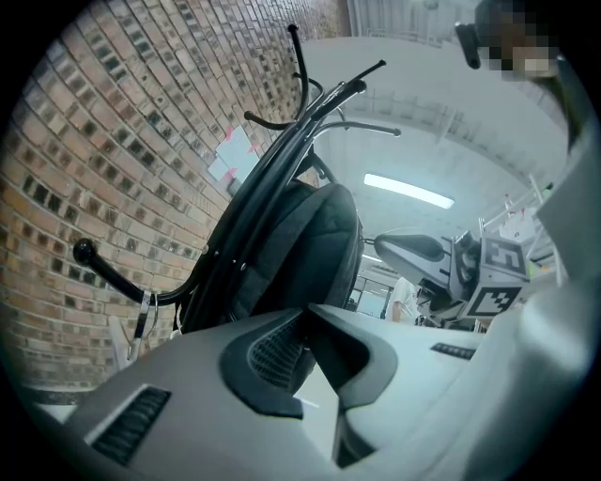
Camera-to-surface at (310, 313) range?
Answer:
About 0.094 meters
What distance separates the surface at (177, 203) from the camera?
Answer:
About 0.468 meters
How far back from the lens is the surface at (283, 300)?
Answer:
About 0.162 meters
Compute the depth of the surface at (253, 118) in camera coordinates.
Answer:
About 0.224 meters
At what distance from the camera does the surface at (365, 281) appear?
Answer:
About 3.619 meters
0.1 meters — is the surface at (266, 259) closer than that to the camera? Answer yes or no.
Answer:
No
